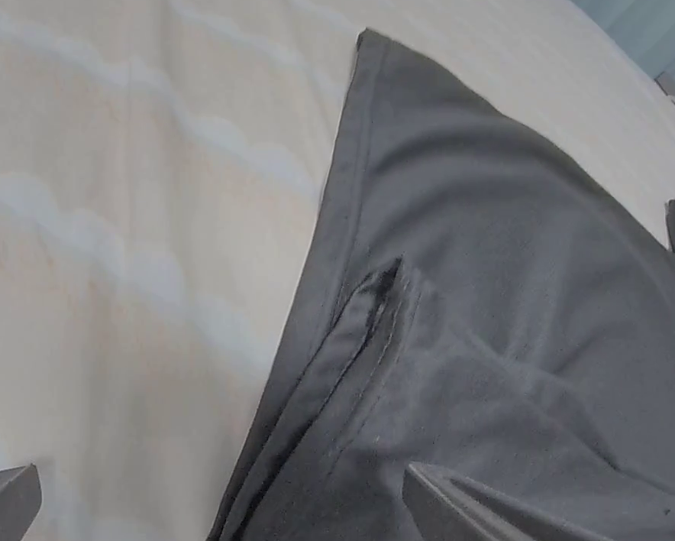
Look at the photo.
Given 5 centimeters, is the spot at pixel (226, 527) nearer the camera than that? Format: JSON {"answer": false}
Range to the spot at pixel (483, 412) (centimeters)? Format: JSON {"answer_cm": 16.3}
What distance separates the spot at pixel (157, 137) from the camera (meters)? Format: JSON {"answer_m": 0.141}
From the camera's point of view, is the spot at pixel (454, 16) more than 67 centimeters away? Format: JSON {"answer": false}
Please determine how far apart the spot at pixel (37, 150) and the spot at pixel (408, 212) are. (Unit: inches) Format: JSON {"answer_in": 6.2}
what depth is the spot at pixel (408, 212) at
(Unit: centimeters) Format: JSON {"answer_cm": 18.5}
